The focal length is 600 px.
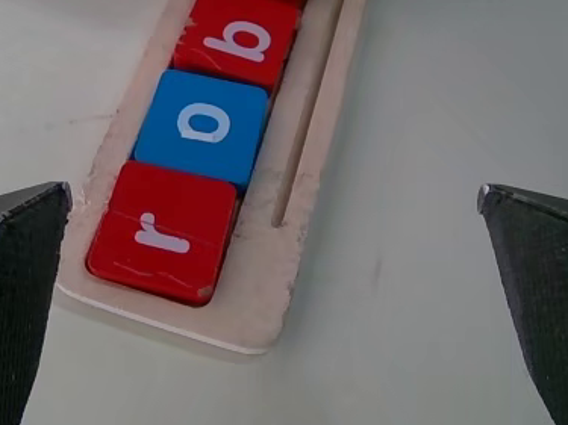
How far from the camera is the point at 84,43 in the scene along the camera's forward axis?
176mm

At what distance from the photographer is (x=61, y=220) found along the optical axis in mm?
94

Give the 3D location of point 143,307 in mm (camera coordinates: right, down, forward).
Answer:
(-34, 23, 142)

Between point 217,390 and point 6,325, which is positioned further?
point 217,390

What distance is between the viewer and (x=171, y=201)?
148 millimetres

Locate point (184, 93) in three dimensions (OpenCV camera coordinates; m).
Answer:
(-0.028, -0.033, 0.161)

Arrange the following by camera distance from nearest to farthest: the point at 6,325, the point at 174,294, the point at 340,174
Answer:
the point at 6,325 → the point at 174,294 → the point at 340,174

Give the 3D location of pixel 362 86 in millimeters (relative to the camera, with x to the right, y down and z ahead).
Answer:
(24, -38, 183)

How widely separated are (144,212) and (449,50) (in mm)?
112

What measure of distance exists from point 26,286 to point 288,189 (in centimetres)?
8.8

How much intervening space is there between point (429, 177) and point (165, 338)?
85 millimetres

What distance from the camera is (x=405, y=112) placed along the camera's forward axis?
18.1cm

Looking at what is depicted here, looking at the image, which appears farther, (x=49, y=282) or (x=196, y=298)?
(x=196, y=298)

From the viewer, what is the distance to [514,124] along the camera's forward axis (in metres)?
0.185

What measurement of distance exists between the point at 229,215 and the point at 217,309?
2.3 centimetres

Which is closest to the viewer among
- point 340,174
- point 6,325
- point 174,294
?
point 6,325

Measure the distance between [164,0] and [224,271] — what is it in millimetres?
95

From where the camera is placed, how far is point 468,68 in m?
0.191

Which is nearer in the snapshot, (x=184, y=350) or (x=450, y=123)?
(x=184, y=350)

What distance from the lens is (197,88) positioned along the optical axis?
0.162 meters

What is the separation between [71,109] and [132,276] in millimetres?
58

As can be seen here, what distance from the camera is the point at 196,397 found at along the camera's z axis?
141 millimetres

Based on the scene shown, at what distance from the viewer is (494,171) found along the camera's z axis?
0.177 m
